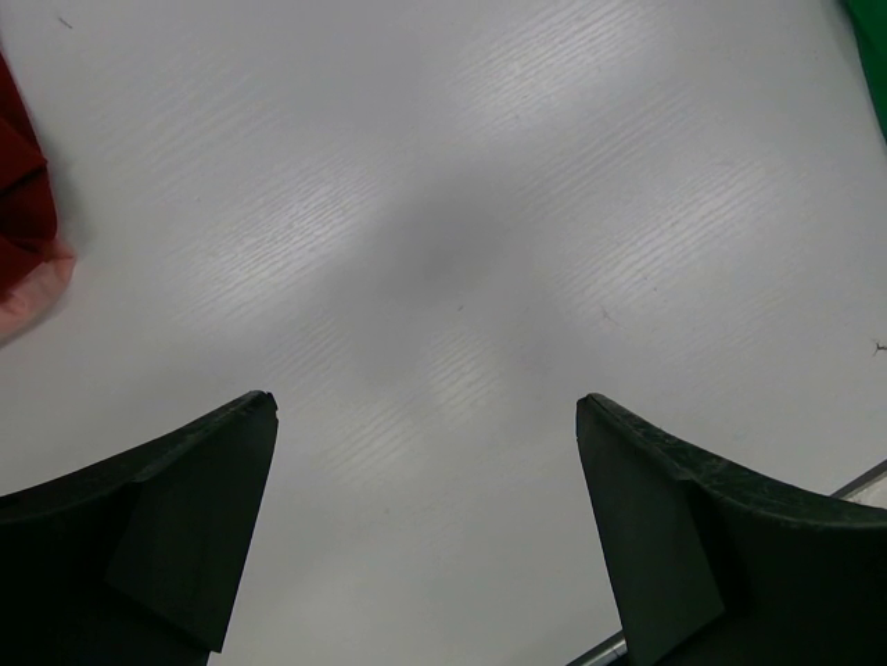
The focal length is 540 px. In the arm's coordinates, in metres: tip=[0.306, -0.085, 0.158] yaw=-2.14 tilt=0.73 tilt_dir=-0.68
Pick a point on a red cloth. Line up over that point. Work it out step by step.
Red cloth: pixel (29, 225)
Going straight down, the gripper lands at: (410, 327)
Offset right in the picture ≈ -0.170 m
Offset up in the picture ≈ 0.053 m
Picture right, in the arm's axes = (cos(yaw), sin(yaw)) = (cos(-2.14), sin(-2.14)) = (-0.539, -0.842)
Picture up, in the arm's axes = (-sin(yaw), cos(yaw)) = (0.842, -0.539)
Move = offset right × picture right + offset up × picture up = -0.170 × (-0.539, -0.842) + 0.053 × (0.842, -0.539) = (0.136, 0.115) m
New position = tip + move = (0.306, -0.085) + (0.136, 0.115) = (0.442, 0.030) m
Length of the move = √(0.136² + 0.115²) = 0.178 m
Lined up to begin with (within 0.02 m)? 0.178 ≥ 0.02, so no
